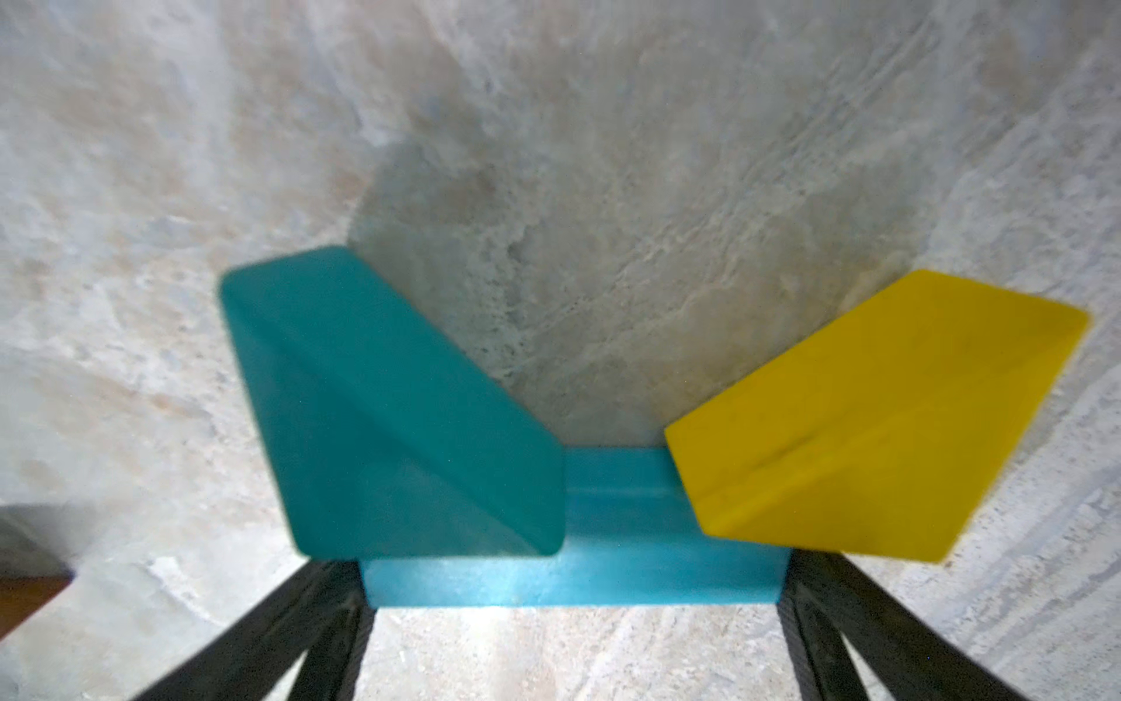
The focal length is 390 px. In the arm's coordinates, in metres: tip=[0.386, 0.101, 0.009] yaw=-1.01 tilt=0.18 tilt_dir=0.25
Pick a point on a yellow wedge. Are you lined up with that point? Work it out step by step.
Yellow wedge: pixel (861, 419)
Where the gripper would land: (571, 563)
Offset right in the picture ≈ 0.044 m
Offset up in the picture ≈ 0.048 m
Picture right, in the arm's axes = (cos(yaw), sin(yaw)) = (cos(-1.01), sin(-1.01)) = (0.532, -0.847)
Picture up, in the arm's axes = (-sin(yaw), cos(yaw)) = (0.847, 0.532)
Move = offset right * picture right + offset up * picture up = 0.044 * (0.532, -0.847) + 0.048 * (0.847, 0.532) = (0.064, -0.012) m
Target = tip + move = (0.386, 0.101) + (0.064, -0.012) = (0.450, 0.089) m
Length of the move = sqrt(0.064^2 + (-0.012)^2) = 0.065 m
Lined up (within 0.02 m)? 0.065 >= 0.02, so no
